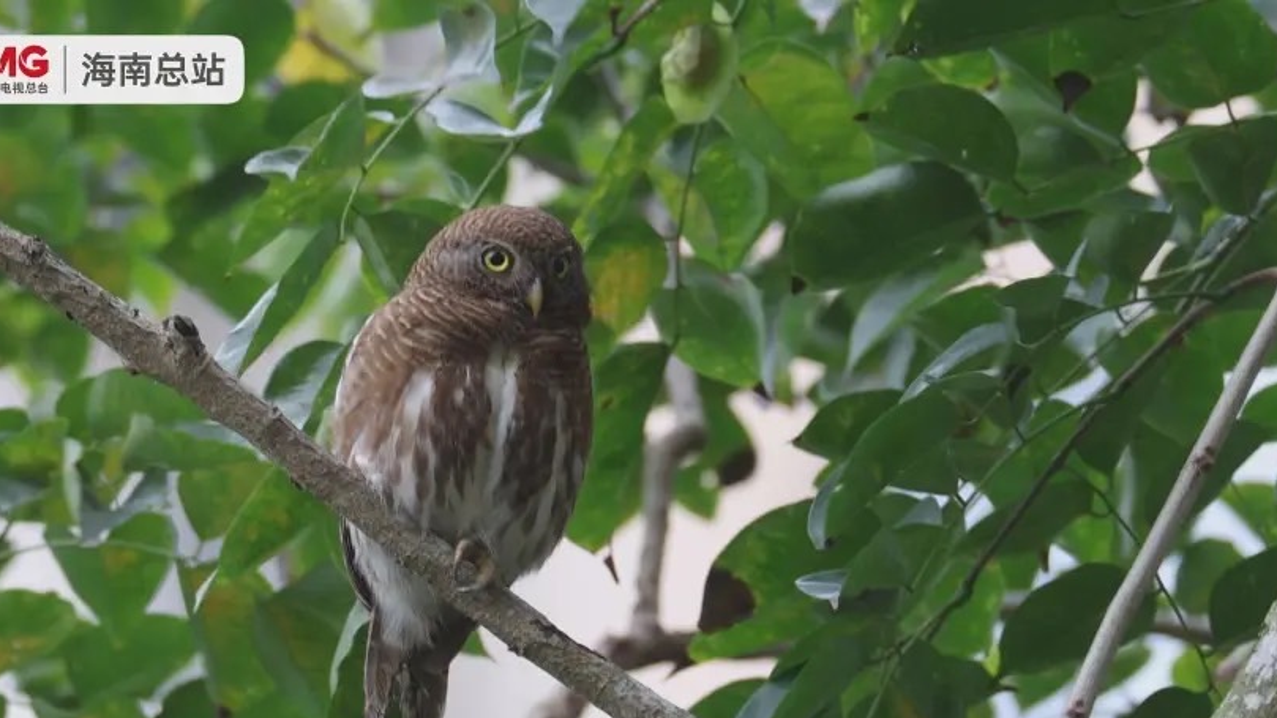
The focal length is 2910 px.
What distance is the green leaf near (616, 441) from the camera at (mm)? 1104 millimeters
